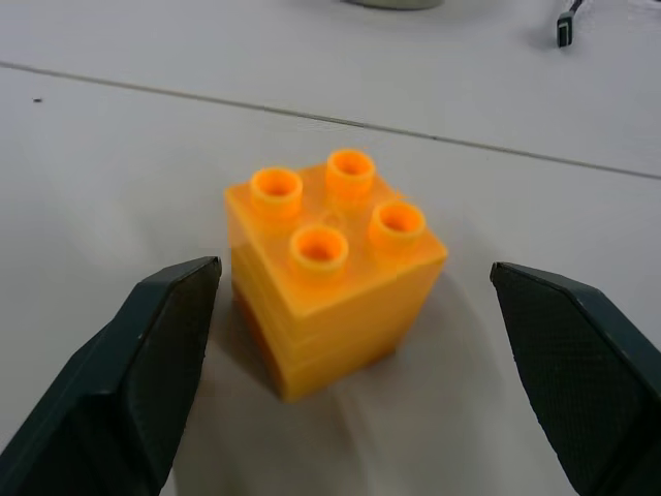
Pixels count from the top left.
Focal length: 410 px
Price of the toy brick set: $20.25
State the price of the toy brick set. The toy brick set costs $20.25.
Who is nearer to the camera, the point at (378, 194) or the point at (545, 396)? point at (545, 396)
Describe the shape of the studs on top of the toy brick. The studs are short, hollow cylinders with round openings.
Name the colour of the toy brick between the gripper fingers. The toy brick is a bright orange-yellow.
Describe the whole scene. A toy building brick with four studs sits on a pale, smooth surface, between two dark gripper fingers. A thin dark seam runs across the surface behind it. At the top edge, part of a greyish object and the end of a dark cable or connector can be seen.
